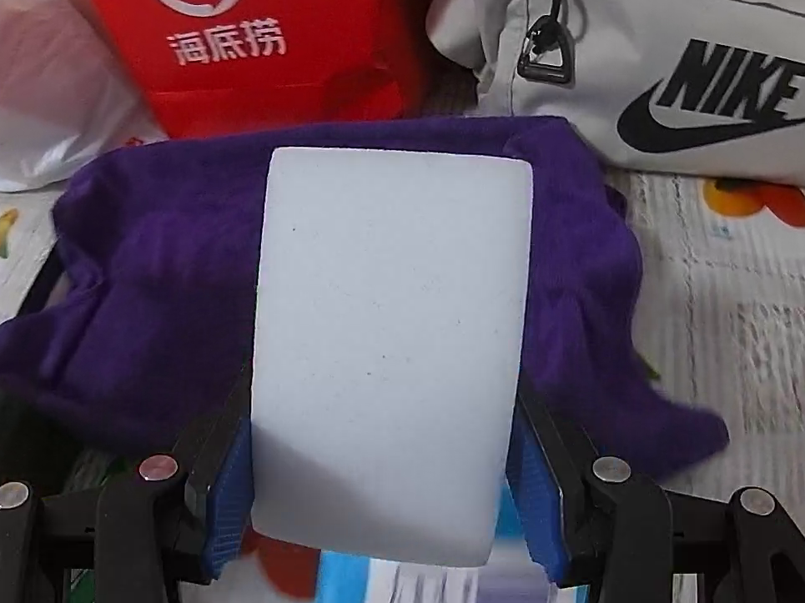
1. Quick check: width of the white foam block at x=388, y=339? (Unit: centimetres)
Around 5 cm across.
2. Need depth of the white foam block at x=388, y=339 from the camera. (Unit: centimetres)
It's about 9 cm away.
